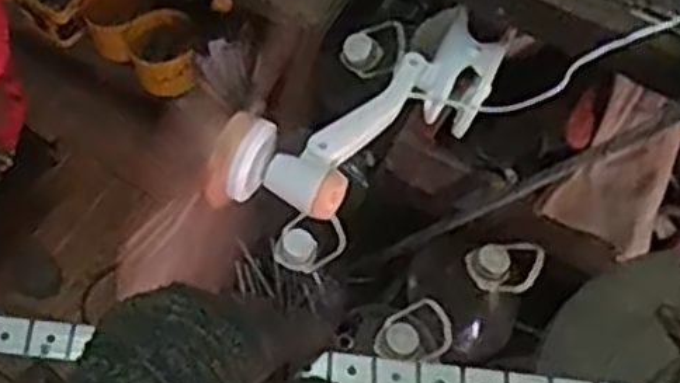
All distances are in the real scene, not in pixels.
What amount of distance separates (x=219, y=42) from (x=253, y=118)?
538mm

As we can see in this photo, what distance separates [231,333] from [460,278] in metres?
0.816

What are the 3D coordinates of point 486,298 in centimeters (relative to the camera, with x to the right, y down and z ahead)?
(18.2, 13.8, 120.6)

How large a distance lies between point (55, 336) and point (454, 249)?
0.790m

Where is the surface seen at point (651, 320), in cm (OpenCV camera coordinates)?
(19.4, 8.4, 62.2)

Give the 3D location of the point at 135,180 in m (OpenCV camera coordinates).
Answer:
(-0.346, -0.020, 1.505)

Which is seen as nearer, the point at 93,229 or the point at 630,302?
the point at 630,302

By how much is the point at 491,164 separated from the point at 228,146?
16.55 inches

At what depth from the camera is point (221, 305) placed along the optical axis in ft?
1.383

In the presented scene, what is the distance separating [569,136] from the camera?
3.554 ft

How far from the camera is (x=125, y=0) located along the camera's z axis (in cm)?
148.1

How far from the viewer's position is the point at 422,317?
1.137 m

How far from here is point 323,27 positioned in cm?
126.6

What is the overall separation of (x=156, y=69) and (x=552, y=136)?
62.6cm

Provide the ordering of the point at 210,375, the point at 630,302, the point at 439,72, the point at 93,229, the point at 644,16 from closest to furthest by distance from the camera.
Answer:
the point at 210,375, the point at 630,302, the point at 644,16, the point at 439,72, the point at 93,229

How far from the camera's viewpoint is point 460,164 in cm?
118.4

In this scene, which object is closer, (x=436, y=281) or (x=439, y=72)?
(x=439, y=72)

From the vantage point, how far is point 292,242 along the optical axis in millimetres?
1122

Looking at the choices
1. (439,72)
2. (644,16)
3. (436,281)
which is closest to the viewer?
(644,16)

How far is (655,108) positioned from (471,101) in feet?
0.788

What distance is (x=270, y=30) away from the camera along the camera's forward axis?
4.357ft

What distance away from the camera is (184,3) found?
1422 millimetres
